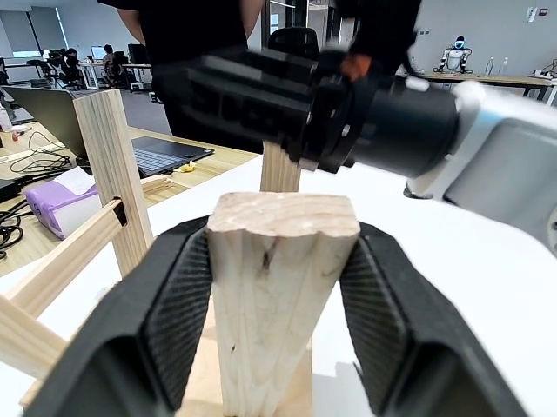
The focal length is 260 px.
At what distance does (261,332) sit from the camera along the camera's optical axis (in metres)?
0.104

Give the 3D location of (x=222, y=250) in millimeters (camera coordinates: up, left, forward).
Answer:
(-10, 17, 79)

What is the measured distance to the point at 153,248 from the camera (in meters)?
0.068

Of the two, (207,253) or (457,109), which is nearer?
(207,253)

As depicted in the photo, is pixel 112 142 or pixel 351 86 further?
pixel 112 142

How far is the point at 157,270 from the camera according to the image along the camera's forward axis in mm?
61

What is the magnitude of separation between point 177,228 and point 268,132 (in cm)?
7.2

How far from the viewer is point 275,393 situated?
13.6 cm

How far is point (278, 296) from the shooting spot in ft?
0.296

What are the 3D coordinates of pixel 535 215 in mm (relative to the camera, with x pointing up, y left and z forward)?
(0, -124, 126)

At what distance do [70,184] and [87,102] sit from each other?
43.1cm

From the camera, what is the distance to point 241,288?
89 millimetres

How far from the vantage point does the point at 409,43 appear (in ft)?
0.411

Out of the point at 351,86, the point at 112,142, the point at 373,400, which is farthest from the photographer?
the point at 112,142

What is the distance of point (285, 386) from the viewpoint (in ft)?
0.432

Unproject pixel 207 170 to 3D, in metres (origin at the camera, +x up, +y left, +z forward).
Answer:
(0.129, 0.198, 0.747)

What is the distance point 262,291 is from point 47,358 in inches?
4.58

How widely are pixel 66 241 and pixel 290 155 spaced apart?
0.454 feet

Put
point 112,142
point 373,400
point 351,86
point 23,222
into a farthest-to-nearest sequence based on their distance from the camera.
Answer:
point 23,222
point 112,142
point 351,86
point 373,400

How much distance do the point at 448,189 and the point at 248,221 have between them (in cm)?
11.6

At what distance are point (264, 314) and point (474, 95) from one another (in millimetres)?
138

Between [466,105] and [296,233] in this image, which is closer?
[296,233]

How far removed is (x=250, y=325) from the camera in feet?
0.332
